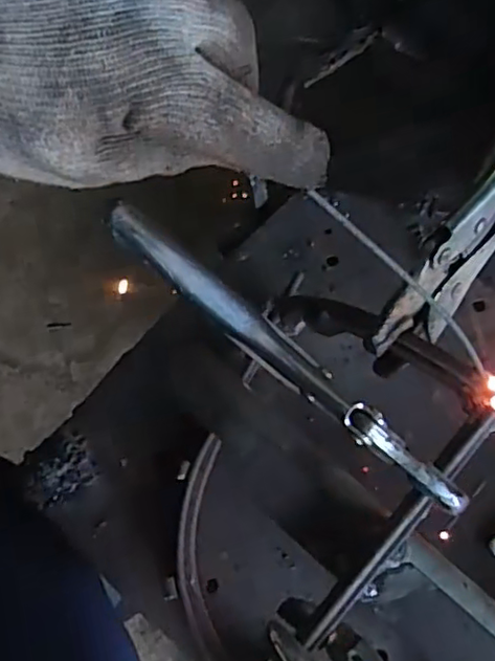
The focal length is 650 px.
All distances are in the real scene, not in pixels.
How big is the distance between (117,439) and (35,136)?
9.24 inches

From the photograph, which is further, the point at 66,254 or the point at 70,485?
the point at 66,254

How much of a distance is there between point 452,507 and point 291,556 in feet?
0.468

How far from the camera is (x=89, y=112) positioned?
189mm

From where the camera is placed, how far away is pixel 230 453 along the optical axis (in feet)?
1.253

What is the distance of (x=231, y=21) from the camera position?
200 millimetres

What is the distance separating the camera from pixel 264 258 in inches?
16.60

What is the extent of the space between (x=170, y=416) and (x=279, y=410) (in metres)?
0.067

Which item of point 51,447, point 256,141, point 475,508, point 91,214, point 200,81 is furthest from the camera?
point 91,214

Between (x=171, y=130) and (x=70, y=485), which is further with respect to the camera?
(x=70, y=485)

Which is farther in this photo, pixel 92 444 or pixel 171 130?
pixel 92 444

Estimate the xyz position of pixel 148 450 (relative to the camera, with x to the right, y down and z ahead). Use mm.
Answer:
(-59, 72, 389)

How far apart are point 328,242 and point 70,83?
26.1cm

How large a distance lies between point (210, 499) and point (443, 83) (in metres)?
0.384

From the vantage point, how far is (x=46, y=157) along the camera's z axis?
201mm

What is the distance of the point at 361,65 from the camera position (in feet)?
1.833

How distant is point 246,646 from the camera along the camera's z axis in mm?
350

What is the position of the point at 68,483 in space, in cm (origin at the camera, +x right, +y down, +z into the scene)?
(-10.5, 9.0, 38.5)

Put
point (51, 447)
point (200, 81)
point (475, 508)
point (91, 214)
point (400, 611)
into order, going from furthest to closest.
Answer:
point (91, 214)
point (51, 447)
point (475, 508)
point (400, 611)
point (200, 81)

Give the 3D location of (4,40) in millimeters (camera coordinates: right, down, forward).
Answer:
(-65, -78, 178)

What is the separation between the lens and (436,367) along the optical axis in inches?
10.54

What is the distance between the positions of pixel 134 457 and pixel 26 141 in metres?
0.234

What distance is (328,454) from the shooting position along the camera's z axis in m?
0.378
